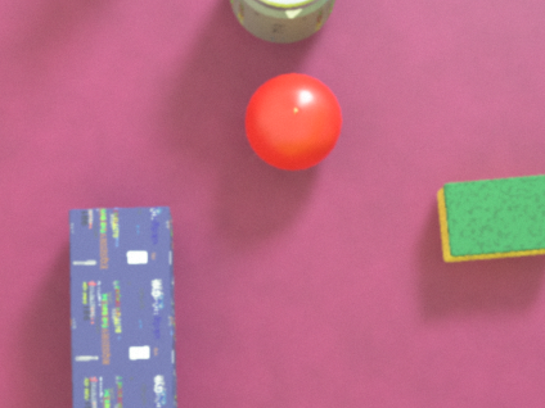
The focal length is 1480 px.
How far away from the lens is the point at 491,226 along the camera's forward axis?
1.142m

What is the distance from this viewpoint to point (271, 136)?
1.124 m

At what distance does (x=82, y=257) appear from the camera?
1.098 m

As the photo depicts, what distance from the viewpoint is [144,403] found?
108.3cm

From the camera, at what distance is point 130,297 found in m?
1.095

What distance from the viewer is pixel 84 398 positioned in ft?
3.551

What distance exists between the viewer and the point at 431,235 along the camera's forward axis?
1.178 m

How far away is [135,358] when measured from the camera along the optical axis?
1088 mm
